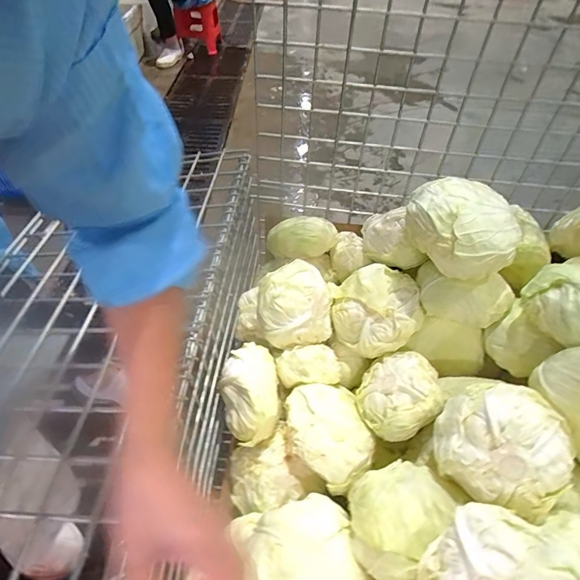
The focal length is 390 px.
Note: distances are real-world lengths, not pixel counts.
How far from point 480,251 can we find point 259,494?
0.52 m

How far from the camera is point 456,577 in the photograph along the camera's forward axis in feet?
1.42

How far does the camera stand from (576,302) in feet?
1.79

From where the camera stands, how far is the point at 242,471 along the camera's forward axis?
661 millimetres

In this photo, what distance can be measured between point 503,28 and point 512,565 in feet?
2.30

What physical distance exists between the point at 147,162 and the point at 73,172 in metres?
0.05

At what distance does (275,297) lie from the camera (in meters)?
0.69

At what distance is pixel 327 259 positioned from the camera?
0.87m

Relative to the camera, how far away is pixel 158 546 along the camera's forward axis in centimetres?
27.8

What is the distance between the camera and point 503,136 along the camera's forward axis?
738mm

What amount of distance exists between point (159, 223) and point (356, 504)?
1.593 feet

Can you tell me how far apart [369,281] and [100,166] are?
21.38 inches

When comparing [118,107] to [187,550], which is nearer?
[118,107]

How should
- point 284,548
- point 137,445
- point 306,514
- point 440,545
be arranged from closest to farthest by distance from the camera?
1. point 137,445
2. point 440,545
3. point 284,548
4. point 306,514

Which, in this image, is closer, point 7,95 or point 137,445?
point 7,95

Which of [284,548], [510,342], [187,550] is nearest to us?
[187,550]

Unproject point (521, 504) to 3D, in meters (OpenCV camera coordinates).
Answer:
(0.299, 0.277, 0.499)

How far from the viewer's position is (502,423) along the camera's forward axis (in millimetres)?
501

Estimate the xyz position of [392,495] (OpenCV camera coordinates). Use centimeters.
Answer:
(14.4, 29.0, 54.4)

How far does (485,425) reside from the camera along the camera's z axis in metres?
0.51

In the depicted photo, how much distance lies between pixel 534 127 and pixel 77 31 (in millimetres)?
745

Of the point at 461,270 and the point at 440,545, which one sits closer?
the point at 440,545

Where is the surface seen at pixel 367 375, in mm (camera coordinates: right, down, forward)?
(143, 157, 712)
